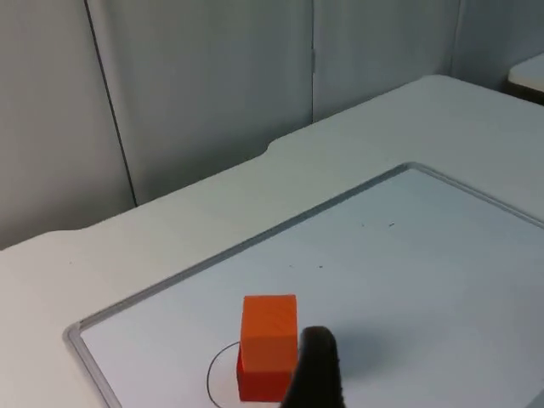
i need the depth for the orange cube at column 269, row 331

446 millimeters

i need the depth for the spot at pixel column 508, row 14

1282 millimeters

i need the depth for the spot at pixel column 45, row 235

771 millimeters

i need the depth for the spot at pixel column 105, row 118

794 millimeters

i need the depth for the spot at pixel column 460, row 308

588 millimeters

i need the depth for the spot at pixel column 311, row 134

1000 millimeters

